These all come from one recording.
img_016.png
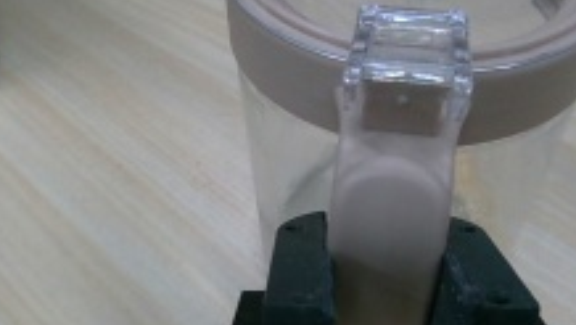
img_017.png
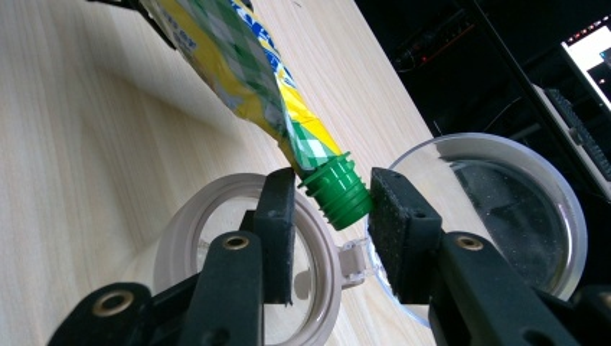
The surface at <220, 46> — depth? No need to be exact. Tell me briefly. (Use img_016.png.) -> Depth: 26 centimetres.
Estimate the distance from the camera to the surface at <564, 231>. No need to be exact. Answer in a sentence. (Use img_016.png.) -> It's roughly 18 centimetres from the lens.
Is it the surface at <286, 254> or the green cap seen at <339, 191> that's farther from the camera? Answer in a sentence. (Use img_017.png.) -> The green cap seen at <339, 191> is deeper.
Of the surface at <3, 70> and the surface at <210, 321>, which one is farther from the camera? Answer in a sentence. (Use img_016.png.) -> The surface at <3, 70> is the farther one.
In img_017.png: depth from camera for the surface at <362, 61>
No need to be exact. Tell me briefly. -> About 52 centimetres from the camera.
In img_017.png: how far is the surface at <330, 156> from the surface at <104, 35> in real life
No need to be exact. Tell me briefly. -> Estimated: 23 centimetres.
